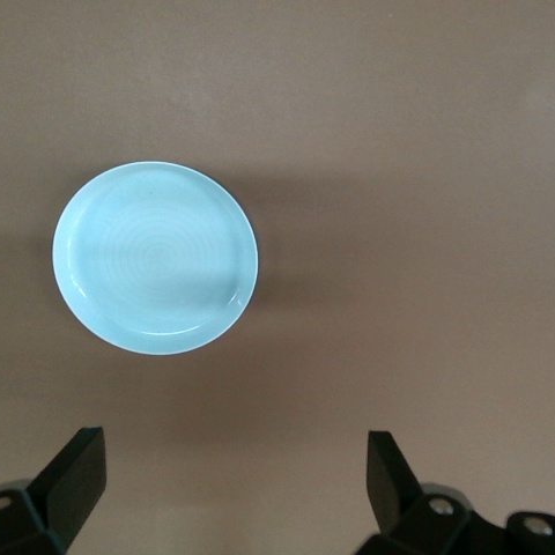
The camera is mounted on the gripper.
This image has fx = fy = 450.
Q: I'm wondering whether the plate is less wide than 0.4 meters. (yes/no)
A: Yes.
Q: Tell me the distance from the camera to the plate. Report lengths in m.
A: 0.423 meters.
